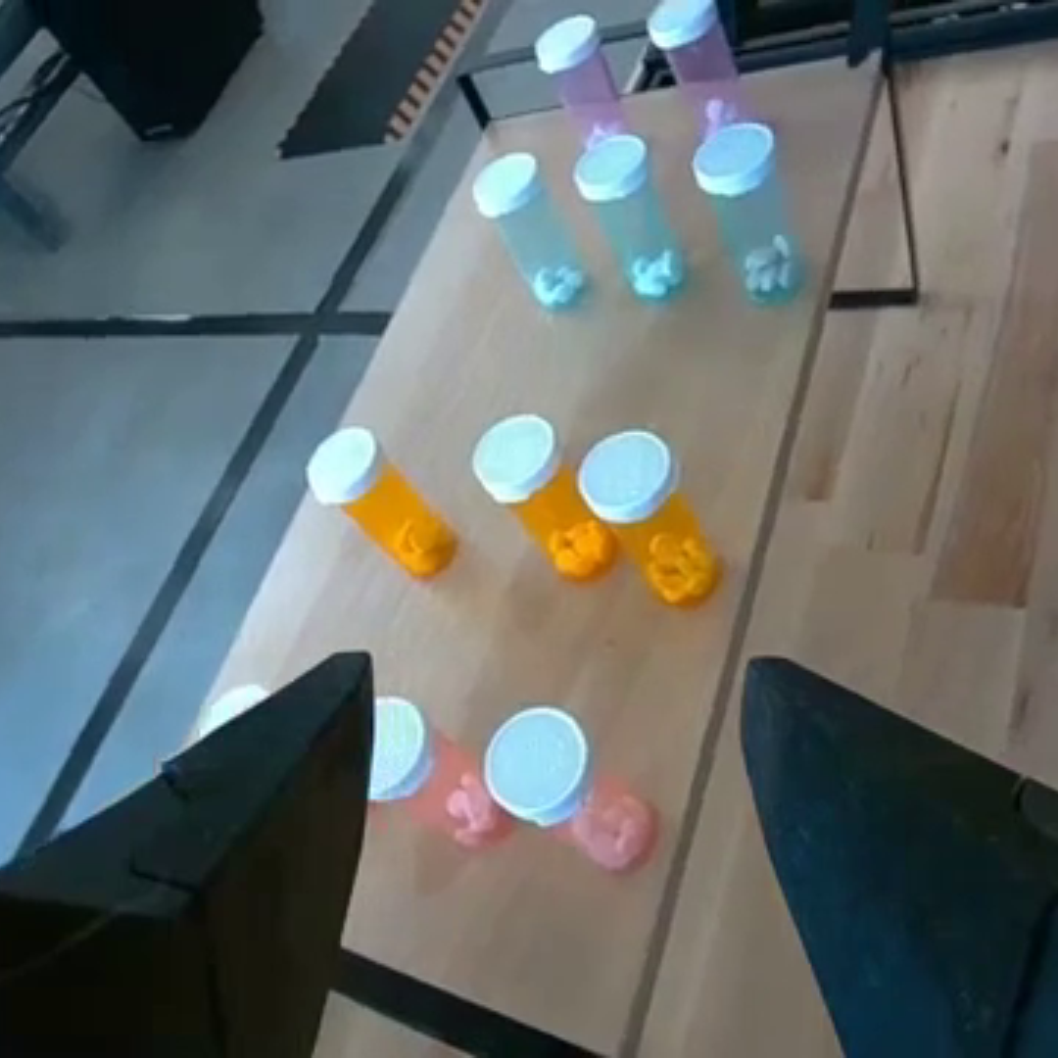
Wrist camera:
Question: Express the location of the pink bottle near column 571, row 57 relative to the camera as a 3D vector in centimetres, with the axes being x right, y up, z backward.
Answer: 3.5, 20.0, -39.5

